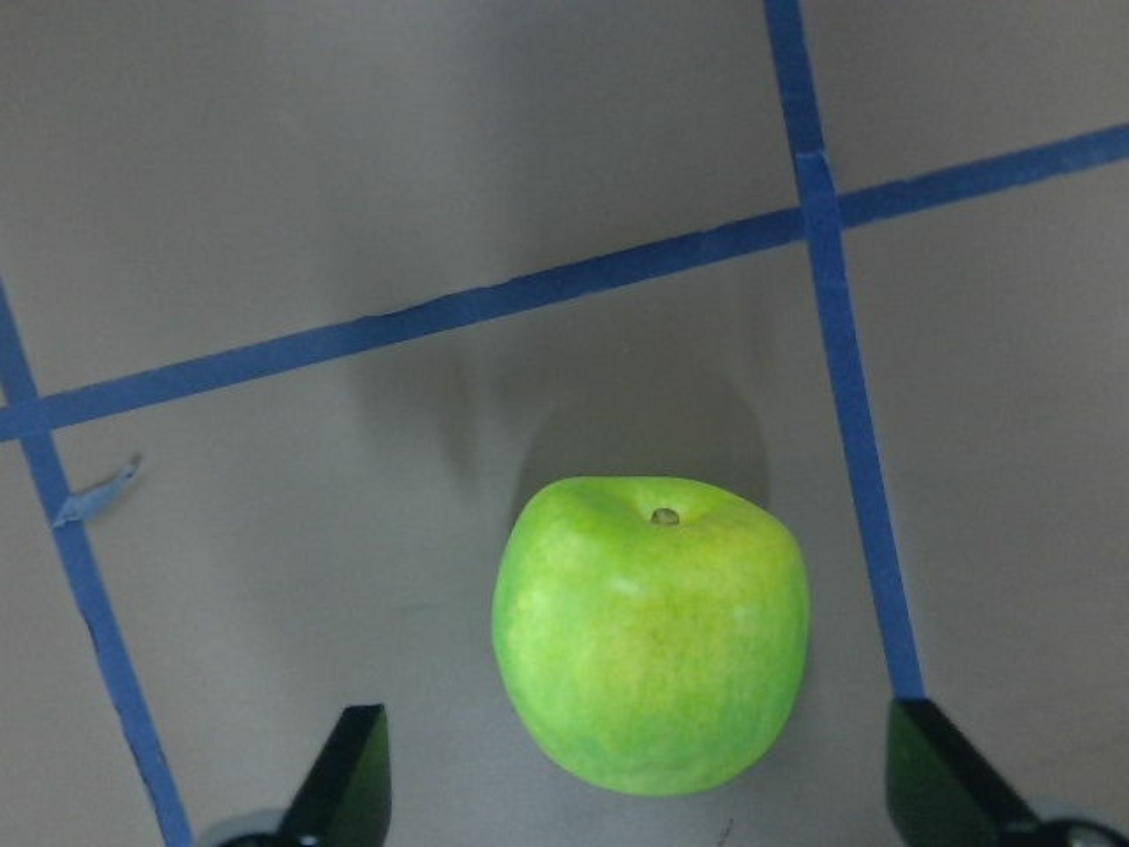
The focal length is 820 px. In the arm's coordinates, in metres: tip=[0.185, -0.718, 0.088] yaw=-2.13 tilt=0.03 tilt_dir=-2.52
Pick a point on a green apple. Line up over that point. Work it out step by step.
Green apple: at (650, 630)
Spot straight below the gripper: (623, 674)
Gap right in the image ≈ 0.006 m
Gap up in the image ≈ 0.010 m
Image right, in the arm's axes = (cos(yaw), sin(yaw)) = (cos(-2.13), sin(-2.13)) = (-0.531, -0.848)
Image up, in the arm's axes = (-sin(yaw), cos(yaw)) = (0.848, -0.531)
Move = gap right × image right + gap up × image up = 0.006 × (-0.531, -0.848) + 0.010 × (0.848, -0.531) = (0.005, -0.010) m
Goal = tip + move = (0.185, -0.718) + (0.005, -0.010) = (0.190, -0.728) m
Distance to move = √(0.005² + (-0.010)²) = 0.011 m
Lined up already (within 0.02 m)? 0.011 < 0.02, so yes
